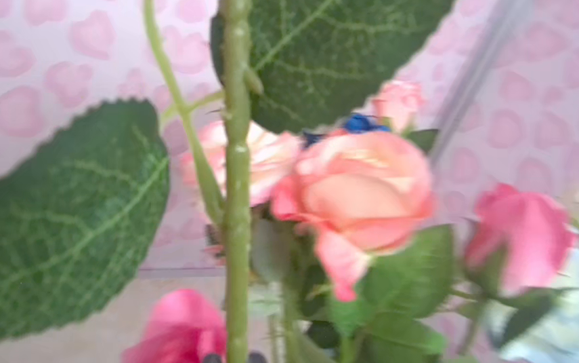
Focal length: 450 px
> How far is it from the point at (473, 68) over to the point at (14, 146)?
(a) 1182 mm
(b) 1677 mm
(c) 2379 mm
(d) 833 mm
(d) 833 mm
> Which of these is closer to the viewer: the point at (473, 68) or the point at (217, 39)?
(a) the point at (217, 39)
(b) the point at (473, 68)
(a) the point at (217, 39)
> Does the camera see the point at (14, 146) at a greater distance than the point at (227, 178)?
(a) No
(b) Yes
(b) Yes
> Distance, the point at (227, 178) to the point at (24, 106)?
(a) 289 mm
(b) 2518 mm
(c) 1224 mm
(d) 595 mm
(d) 595 mm
